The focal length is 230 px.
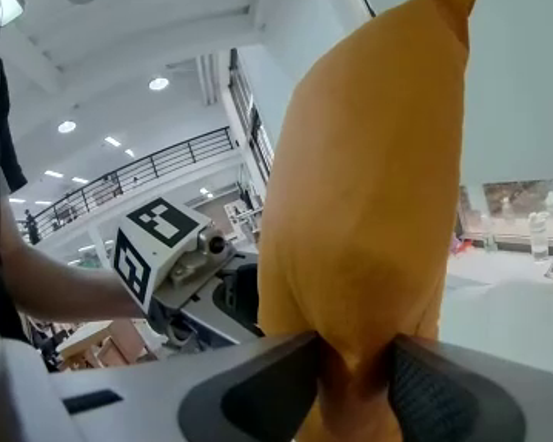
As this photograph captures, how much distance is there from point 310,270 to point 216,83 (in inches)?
292.76

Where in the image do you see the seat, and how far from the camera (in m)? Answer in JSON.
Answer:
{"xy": [546, 318], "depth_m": 0.359}

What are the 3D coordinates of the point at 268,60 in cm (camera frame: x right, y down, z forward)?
(-17.4, -164.7, 221.9)

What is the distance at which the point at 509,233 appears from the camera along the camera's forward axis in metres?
0.827

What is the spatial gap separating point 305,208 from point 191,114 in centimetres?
769.1

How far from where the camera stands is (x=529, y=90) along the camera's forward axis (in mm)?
444

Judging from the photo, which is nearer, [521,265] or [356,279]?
[356,279]

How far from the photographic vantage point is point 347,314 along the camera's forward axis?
9.7 centimetres

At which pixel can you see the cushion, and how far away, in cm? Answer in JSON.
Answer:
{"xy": [368, 217], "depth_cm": 9.3}

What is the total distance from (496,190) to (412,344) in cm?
145.1

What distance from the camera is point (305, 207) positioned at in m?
0.112

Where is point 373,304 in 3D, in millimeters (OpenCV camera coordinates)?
(41, 37, 92)

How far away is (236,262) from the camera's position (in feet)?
0.850

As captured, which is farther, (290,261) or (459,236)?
(459,236)

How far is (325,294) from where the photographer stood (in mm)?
103

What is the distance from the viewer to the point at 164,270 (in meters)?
0.200

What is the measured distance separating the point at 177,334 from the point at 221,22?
9.061 ft

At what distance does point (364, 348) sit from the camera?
0.308 feet

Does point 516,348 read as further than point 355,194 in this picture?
Yes
